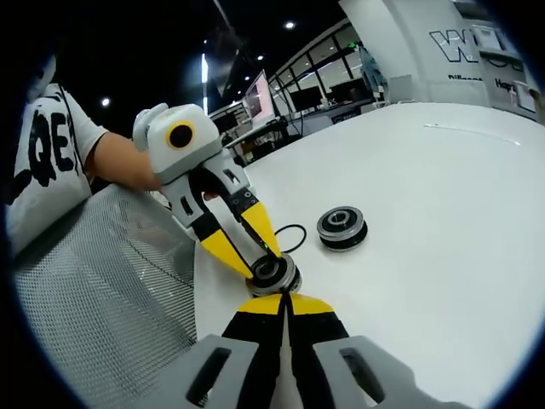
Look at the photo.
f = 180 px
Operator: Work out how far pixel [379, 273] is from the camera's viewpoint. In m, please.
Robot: 0.110
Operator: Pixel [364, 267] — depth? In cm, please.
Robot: 12.0
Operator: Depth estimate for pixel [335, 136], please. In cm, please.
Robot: 51.1
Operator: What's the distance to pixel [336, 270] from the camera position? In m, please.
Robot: 0.131
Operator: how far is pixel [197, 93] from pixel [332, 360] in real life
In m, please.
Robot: 3.893
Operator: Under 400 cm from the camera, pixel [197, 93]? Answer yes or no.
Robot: Yes.
